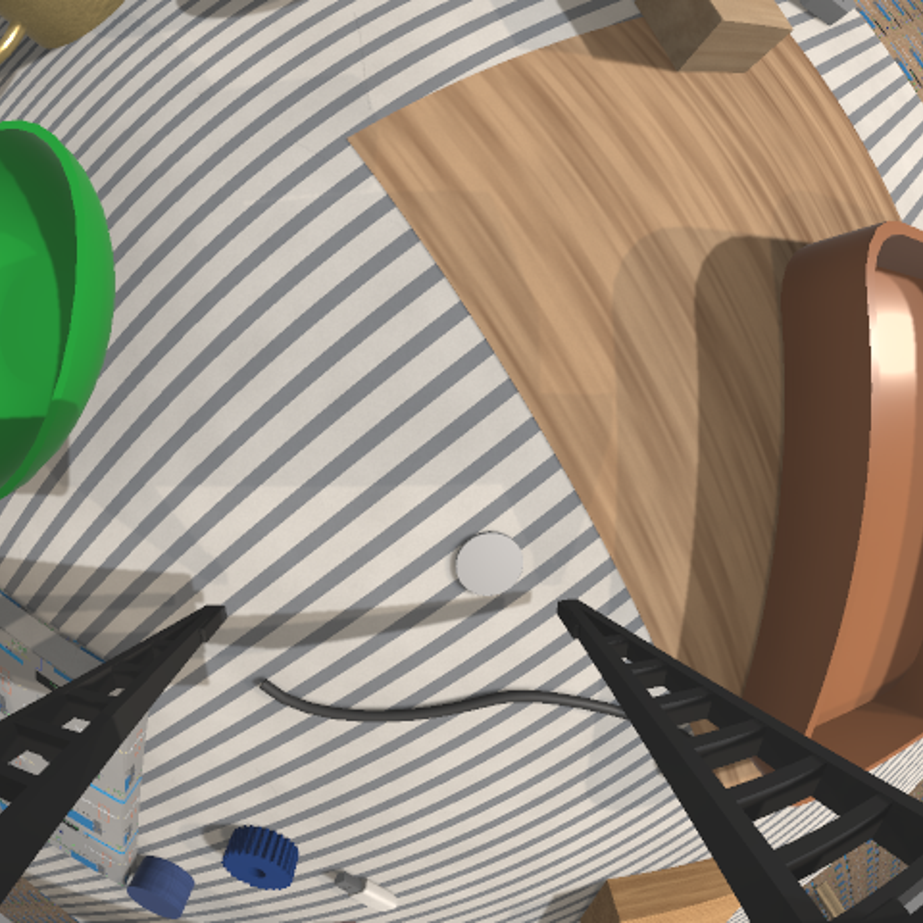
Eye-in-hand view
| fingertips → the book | 17.1 centimeters |
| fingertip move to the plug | 1.6 centimeters to the left, 17.2 centimeters down, 1.2 centimeters forward |
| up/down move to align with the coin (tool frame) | 1.3 centimeters up |
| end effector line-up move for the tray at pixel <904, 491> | 23.4 centimeters to the right, 3.3 centimeters up |
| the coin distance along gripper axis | 1.1 centimeters |
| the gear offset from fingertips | 6.2 centimeters to the left, 13.5 centimeters down, 0.5 centimeters forward |
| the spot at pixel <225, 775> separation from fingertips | 12.4 centimeters |
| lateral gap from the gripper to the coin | 3.2 centimeters to the right |
